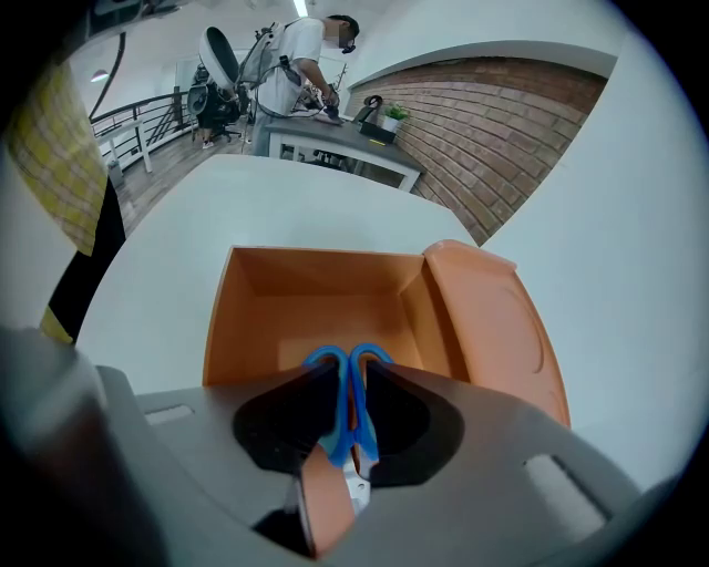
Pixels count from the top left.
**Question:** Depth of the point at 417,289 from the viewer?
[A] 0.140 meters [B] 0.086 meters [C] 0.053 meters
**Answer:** A

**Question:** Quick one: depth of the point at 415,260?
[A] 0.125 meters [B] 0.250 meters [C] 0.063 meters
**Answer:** A

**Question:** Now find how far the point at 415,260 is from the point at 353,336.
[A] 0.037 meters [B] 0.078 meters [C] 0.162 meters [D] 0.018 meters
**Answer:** B

